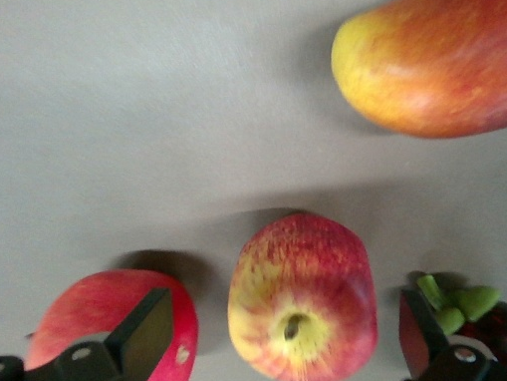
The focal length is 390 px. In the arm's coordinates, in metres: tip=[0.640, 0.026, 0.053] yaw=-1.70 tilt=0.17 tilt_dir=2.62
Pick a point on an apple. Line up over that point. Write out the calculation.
Apple: at (302, 299)
Where the gripper would land: (285, 311)
Offset right in the picture ≈ 0.007 m
Offset up in the picture ≈ 0.008 m
Picture right, in the arm's axes = (cos(yaw), sin(yaw)) = (cos(-1.70), sin(-1.70)) = (-0.129, -0.992)
Picture up, in the arm's axes = (-sin(yaw), cos(yaw)) = (0.992, -0.129)
Move = offset right × picture right + offset up × picture up = 0.007 × (-0.129, -0.992) + 0.008 × (0.992, -0.129) = (0.007, -0.008) m
Goal = tip + move = (0.640, 0.026) + (0.007, -0.008) = (0.647, 0.018) m
Length of the move = √(0.007² + (-0.008)²) = 0.011 m
Lined up before the move (within 0.02 m)? 0.011 < 0.02, so yes
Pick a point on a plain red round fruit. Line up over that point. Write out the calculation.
Plain red round fruit: at (97, 316)
Where the gripper would land: (285, 311)
Offset right in the picture ≈ -0.090 m
Offset up in the picture ≈ -0.010 m
Picture right, in the arm's axes = (cos(yaw), sin(yaw)) = (cos(-1.70), sin(-1.70)) = (-0.129, -0.992)
Picture up, in the arm's axes = (-sin(yaw), cos(yaw)) = (0.992, -0.129)
Move = offset right × picture right + offset up × picture up = -0.090 × (-0.129, -0.992) + (-0.010) × (0.992, -0.129) = (0.002, 0.091) m
Goal = tip + move = (0.640, 0.026) + (0.002, 0.091) = (0.642, 0.117) m
Length of the move = √(0.002² + 0.091²) = 0.091 m
Lined up before the move (within 0.02 m)? 0.091 ≥ 0.02, so no
